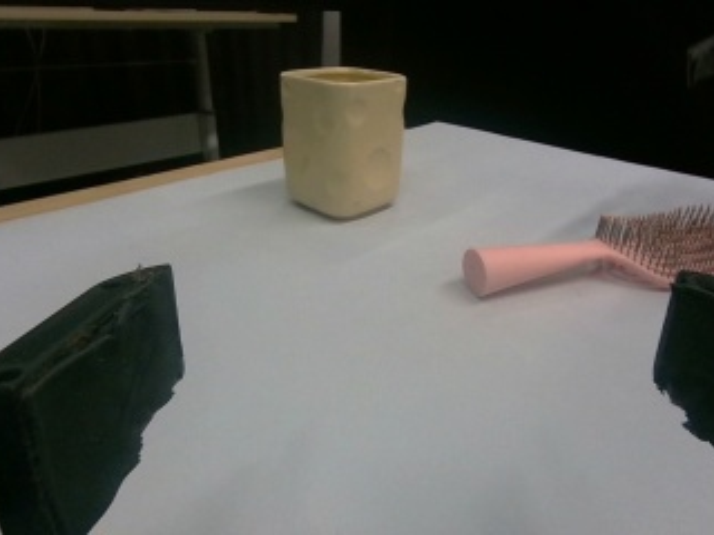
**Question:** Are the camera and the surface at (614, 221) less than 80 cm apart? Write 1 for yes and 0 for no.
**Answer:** 1

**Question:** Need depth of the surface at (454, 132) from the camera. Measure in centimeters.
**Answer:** I'd say 68.9 cm.

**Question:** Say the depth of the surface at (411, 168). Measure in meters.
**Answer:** The camera is 0.539 m from the surface at (411, 168).

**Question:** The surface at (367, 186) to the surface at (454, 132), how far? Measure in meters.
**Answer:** Estimated: 0.343 m.

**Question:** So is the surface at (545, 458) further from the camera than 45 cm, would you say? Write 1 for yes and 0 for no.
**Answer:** 0

